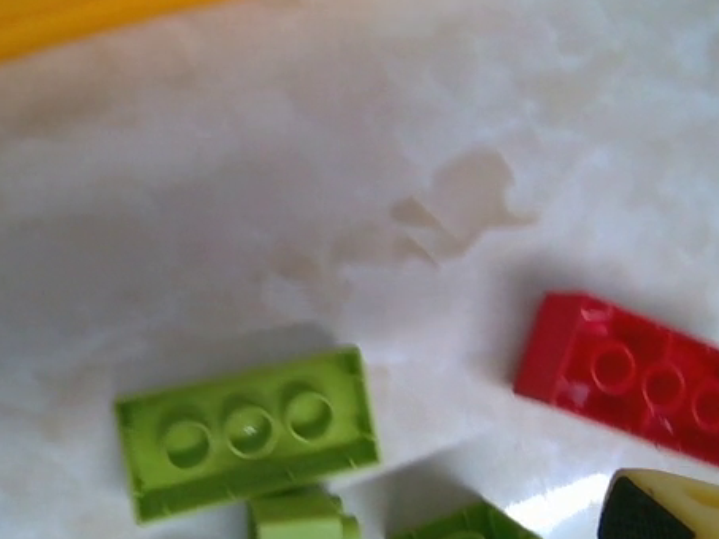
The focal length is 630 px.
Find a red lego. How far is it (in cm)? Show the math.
Location: (648, 384)
Edges: (629, 433), (667, 329)
Size in the image = sqrt((667 - 629)^2 + (433 - 329)^2) = 111 px
Actual size ≈ 3.0 cm
Distance from the camera = focal length * actual size / size in the image = 630 * 3.0 / 111 = 17.0 cm
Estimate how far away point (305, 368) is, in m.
0.164
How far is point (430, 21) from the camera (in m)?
0.185
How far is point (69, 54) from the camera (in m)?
0.168
